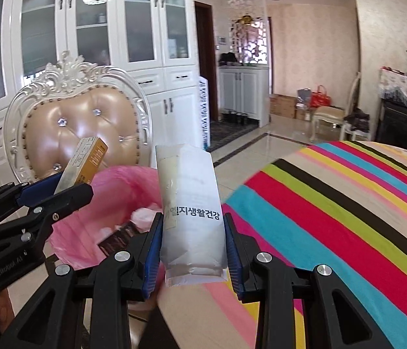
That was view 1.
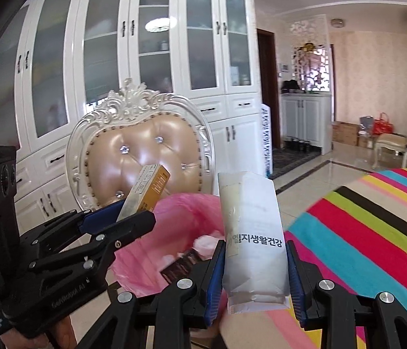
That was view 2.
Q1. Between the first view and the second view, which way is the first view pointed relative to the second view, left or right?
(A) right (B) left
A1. A

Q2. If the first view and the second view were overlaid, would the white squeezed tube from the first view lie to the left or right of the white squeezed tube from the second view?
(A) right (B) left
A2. B

